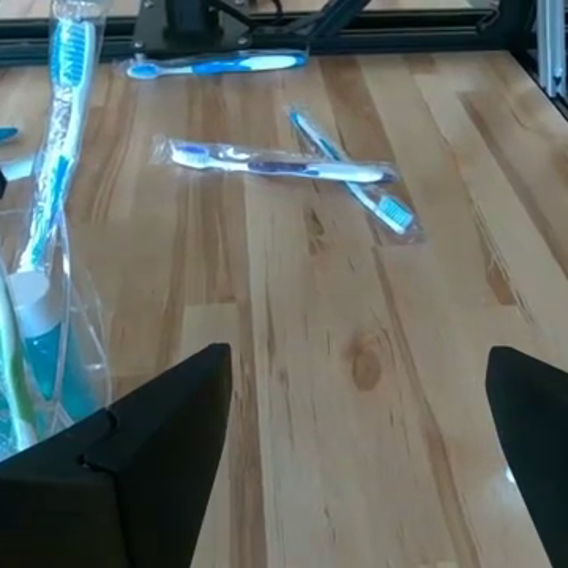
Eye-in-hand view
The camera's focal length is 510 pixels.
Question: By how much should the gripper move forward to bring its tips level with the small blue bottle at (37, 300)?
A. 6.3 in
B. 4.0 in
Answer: B

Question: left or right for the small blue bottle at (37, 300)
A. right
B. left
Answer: B

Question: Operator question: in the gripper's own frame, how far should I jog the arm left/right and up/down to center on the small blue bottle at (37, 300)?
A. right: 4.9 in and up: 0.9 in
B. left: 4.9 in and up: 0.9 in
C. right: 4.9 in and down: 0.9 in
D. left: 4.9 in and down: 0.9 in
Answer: D

